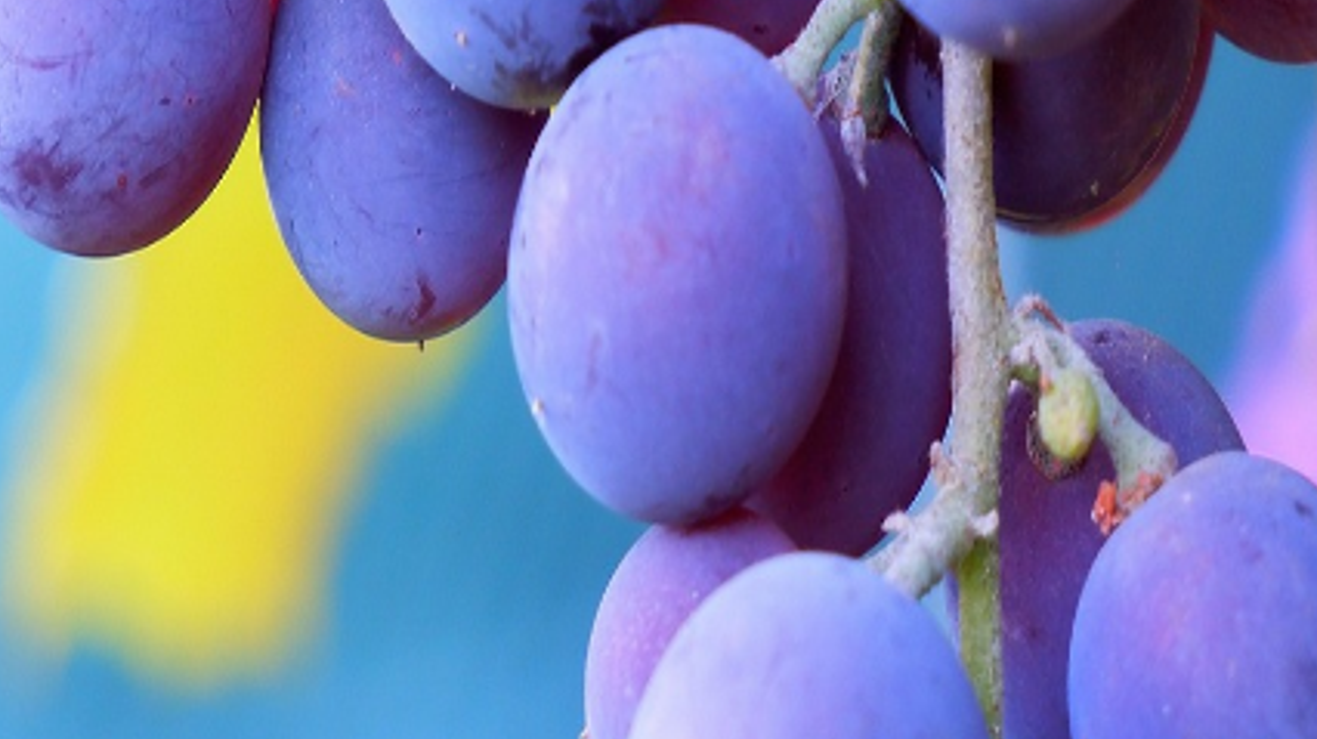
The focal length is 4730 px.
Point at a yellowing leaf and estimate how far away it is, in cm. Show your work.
Position in the image: (199, 449)
Endpoints: (109, 647), (255, 146)
Apparent size = sqrt((255 - 109)**2 + (647 - 146)**2) = 522 px
True size ~ 3.4 cm
Distance from the camera = focal length * true size / apparent size = 4730 * 3.4 / 522 = 30.8 cm
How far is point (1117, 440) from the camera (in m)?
0.14
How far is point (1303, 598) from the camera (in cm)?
13.5
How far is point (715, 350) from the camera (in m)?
0.14
